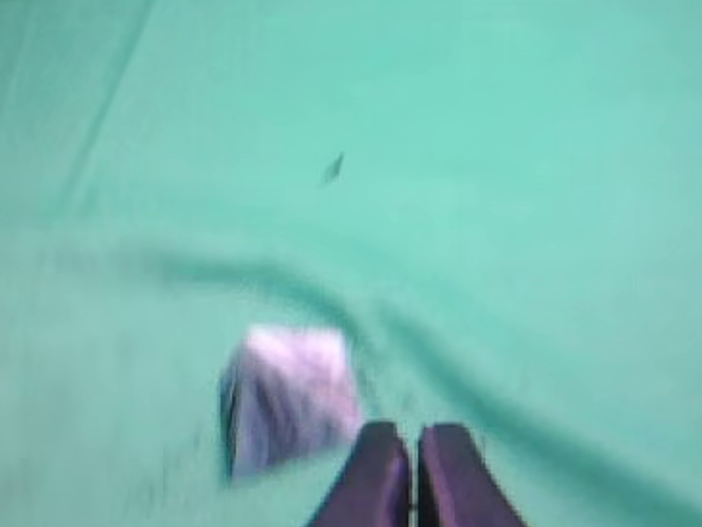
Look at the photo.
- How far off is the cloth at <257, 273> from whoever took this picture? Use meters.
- Around 0.488 meters.
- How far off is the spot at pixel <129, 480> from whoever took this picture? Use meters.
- Around 0.426 meters.
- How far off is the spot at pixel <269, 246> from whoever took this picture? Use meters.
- Around 0.498 meters.
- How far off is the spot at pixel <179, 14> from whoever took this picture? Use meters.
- Around 0.685 meters.
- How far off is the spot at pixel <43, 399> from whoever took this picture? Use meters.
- Around 0.469 meters.
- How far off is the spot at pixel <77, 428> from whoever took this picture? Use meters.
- Around 0.451 meters.
